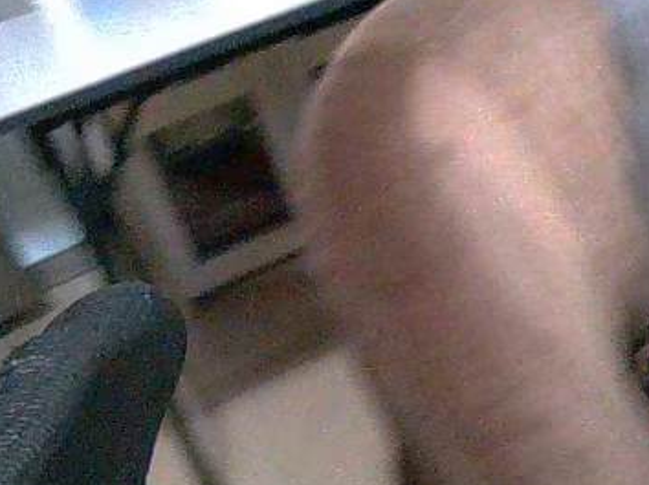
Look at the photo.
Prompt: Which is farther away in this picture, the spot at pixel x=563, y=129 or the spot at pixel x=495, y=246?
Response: The spot at pixel x=563, y=129.

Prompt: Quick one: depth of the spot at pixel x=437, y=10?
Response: Somewhere near 645 mm.

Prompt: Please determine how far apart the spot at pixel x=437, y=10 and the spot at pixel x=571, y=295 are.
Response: That's roughly 288 mm.

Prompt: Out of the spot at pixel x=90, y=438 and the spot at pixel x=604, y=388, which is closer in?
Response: The nearer one is the spot at pixel x=90, y=438.

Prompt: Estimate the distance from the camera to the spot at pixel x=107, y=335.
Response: It's roughly 80 mm from the lens.

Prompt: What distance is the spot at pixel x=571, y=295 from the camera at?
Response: Depth: 497 mm.

